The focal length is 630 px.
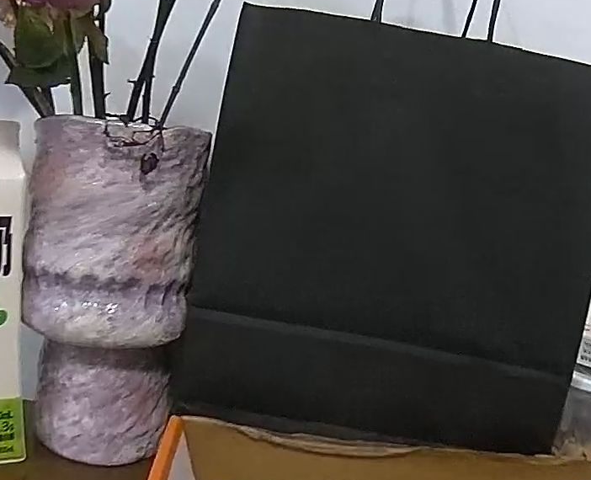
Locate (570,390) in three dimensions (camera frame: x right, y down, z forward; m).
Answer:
(0.185, 0.095, 0.384)

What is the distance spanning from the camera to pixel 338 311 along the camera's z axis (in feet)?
1.27

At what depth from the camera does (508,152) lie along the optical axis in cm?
36.8

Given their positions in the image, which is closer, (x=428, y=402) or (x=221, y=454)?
(x=221, y=454)

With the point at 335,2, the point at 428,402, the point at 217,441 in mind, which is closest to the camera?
the point at 217,441

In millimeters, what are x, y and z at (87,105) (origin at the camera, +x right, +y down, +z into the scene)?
(-151, -102, 438)

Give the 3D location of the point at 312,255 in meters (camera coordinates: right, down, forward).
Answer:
(0.011, 0.009, 0.387)

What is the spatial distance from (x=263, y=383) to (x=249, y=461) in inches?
2.13

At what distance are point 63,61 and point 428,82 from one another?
0.23 metres

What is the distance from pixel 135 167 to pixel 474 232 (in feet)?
0.69

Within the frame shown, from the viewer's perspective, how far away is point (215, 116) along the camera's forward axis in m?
0.49

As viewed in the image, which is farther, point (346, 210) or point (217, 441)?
point (346, 210)

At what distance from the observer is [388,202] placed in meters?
0.38

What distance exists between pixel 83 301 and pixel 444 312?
227mm

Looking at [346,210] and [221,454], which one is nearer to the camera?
[221,454]

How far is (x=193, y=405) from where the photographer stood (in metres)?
0.40

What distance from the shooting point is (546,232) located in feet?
1.21

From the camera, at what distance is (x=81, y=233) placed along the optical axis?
14.88 inches

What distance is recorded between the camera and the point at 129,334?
38.8 cm

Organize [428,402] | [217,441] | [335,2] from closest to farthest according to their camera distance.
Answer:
[217,441], [428,402], [335,2]

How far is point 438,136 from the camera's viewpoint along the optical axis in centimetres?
37.4

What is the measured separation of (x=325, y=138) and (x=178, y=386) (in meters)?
0.18

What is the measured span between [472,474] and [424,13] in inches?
13.63
